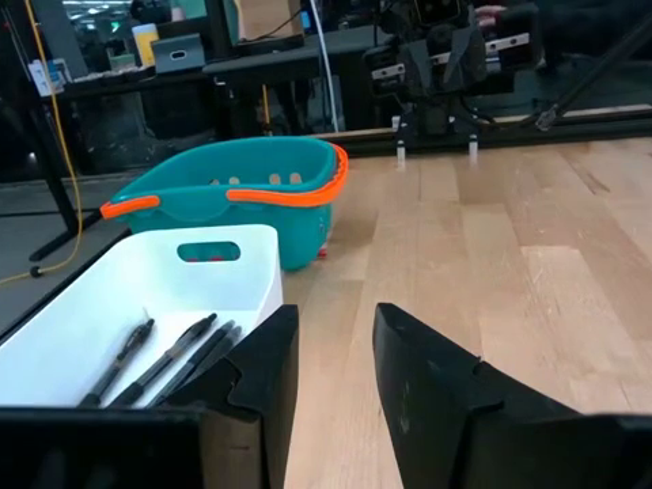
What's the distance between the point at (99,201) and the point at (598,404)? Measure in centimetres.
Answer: 373.8 centimetres
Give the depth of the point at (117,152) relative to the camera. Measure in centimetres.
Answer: 364.4 centimetres
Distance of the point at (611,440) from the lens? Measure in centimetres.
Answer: 3.8 centimetres
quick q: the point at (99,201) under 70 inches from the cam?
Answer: No
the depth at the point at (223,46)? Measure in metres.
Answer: 1.132 metres
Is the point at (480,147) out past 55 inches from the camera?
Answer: No
